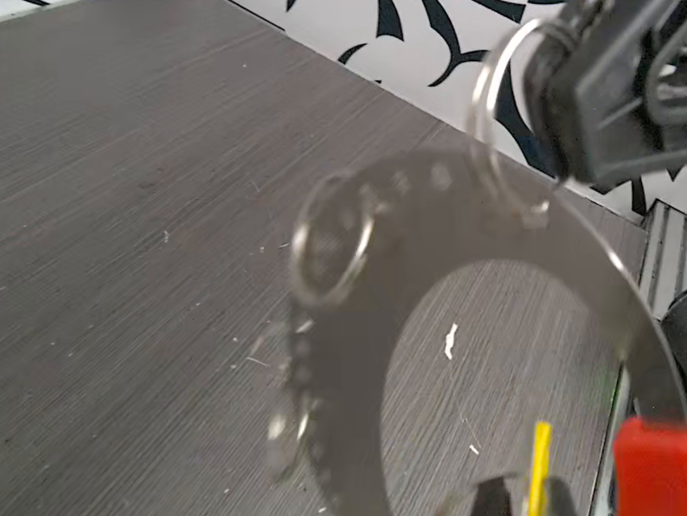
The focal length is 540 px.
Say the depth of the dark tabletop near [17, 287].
18.5 inches.
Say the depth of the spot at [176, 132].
23.6 inches.
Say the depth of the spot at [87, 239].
19.8 inches.
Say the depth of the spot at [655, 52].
2.5 inches.
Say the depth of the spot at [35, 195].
20.7 inches.
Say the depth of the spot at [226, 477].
15.4 inches.
